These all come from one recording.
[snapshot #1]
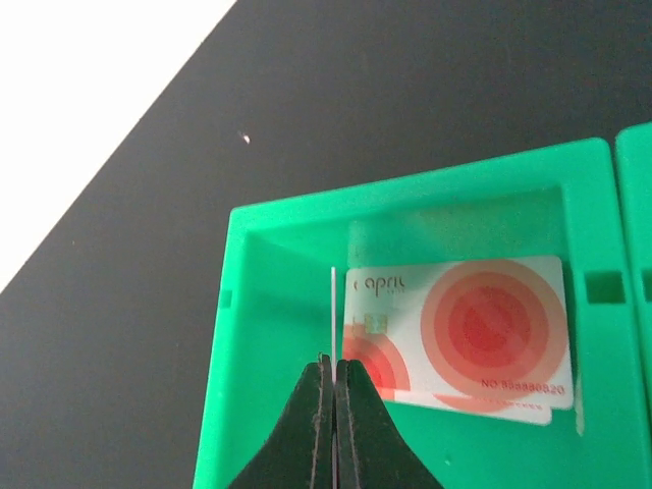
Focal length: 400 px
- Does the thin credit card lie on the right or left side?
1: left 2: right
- 2
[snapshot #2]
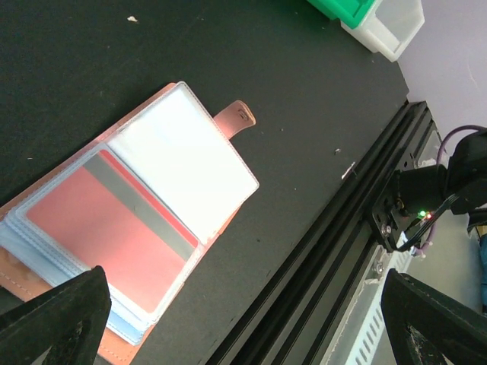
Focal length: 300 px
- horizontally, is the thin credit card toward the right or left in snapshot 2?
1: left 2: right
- 1
